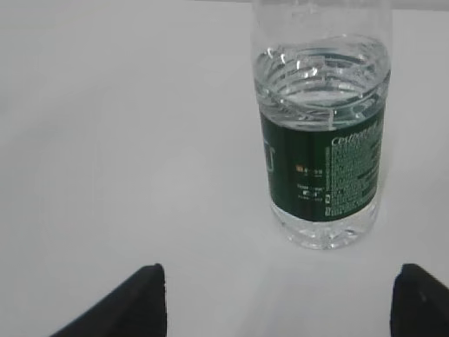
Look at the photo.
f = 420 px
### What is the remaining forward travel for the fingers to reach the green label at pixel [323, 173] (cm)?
It's 7.5 cm.

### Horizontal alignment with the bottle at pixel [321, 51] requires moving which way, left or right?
For the bottle at pixel [321, 51], it's right.

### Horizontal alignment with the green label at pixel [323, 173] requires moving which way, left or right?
That's right.

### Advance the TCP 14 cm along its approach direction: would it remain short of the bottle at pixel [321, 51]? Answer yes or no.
No

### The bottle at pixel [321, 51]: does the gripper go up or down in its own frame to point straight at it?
Move the gripper up.

